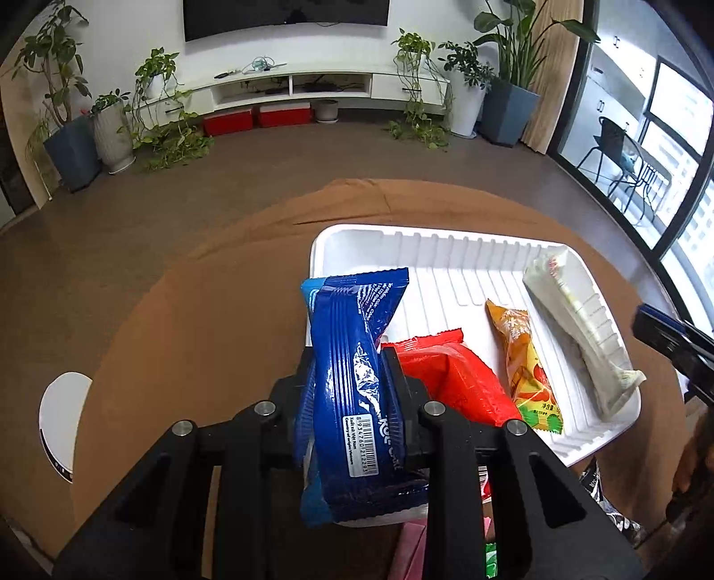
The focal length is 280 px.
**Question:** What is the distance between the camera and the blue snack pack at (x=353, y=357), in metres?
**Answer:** 0.101 m.

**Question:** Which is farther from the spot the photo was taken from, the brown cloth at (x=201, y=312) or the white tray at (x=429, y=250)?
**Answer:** The white tray.

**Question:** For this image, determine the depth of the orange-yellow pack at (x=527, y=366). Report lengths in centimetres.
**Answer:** 15.6 cm.

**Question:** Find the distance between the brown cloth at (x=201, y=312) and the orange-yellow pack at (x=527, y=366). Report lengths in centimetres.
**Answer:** 24.4 cm.

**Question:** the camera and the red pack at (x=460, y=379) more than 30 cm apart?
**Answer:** No.

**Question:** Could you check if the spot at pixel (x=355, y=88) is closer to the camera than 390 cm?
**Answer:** Yes.

